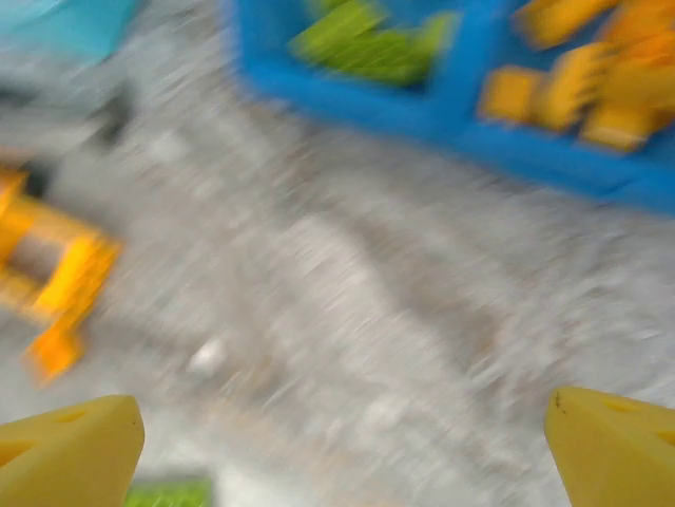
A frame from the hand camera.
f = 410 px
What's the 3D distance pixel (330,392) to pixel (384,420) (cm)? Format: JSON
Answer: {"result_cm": 4.1}
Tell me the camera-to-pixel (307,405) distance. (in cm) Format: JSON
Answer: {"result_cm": 28.6}
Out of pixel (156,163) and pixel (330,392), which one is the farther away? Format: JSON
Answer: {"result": "pixel (156,163)"}
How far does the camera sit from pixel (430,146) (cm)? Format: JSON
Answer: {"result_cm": 31.3}
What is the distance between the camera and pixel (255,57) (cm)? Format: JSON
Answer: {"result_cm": 28.2}
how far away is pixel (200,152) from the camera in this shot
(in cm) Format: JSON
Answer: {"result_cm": 34.0}
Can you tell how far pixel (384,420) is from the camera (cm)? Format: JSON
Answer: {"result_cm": 27.7}
